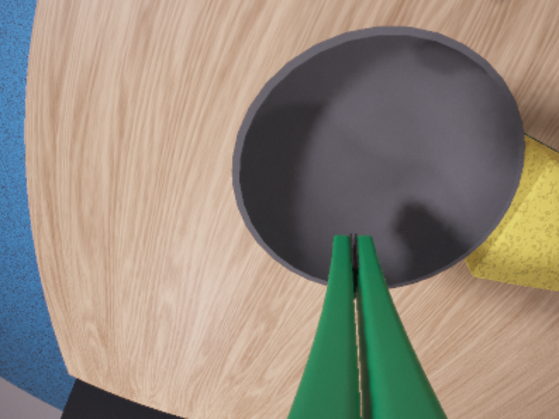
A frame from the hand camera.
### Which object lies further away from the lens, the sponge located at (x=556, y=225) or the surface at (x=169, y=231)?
surface at (x=169, y=231)

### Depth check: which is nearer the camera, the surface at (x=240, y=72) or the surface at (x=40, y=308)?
surface at (x=240, y=72)

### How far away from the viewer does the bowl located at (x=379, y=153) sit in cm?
15.7

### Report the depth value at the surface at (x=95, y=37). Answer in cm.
13.7

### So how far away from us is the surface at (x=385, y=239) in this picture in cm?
17.2

